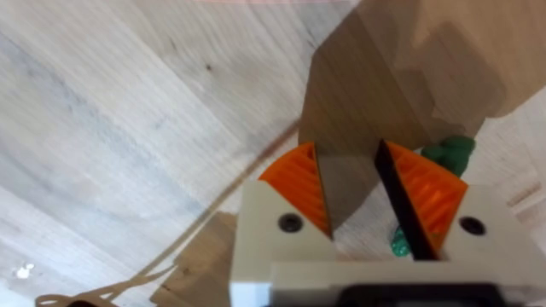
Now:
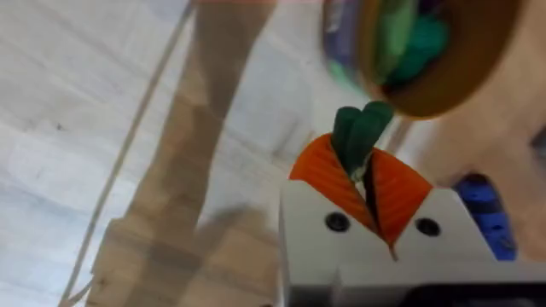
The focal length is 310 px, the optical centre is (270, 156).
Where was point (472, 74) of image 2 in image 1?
out of view
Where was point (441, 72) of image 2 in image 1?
out of view
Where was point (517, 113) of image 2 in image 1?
out of view
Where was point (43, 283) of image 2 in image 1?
[126, 250]
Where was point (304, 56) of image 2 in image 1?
out of view
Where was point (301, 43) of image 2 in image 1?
out of view
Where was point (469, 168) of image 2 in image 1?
out of view
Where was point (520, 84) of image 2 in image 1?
out of view
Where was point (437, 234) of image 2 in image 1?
on the gripper
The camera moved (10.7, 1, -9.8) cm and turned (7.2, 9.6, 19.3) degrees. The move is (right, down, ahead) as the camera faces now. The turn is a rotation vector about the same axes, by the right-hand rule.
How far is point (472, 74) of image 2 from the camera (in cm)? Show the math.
Match in image 1: out of view, so can't triangulate
Estimated depth ≈ 27.9 cm
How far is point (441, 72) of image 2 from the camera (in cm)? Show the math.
Match in image 1: out of view, so can't triangulate
Estimated depth ≈ 30.6 cm
